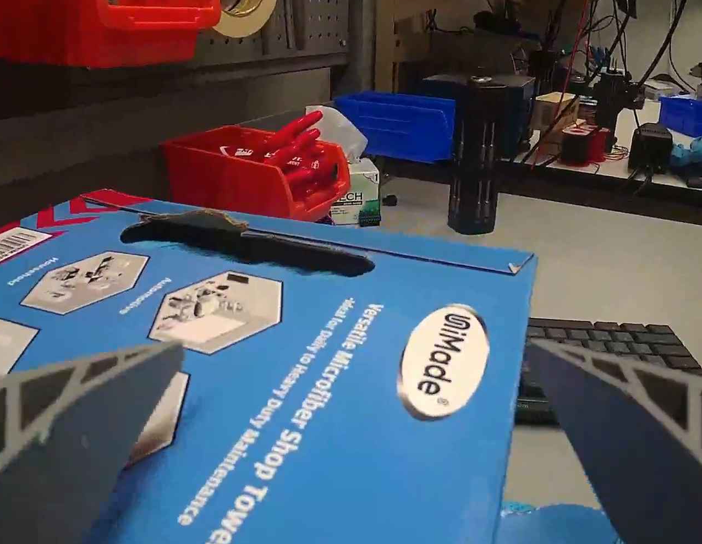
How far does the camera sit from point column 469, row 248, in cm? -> 22.7 cm or so.
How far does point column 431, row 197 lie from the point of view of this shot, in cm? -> Maybe 85.9 cm.
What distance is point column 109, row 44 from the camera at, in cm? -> The depth is 30.1 cm.
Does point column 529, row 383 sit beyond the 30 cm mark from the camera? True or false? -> true
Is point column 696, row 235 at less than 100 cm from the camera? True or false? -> true
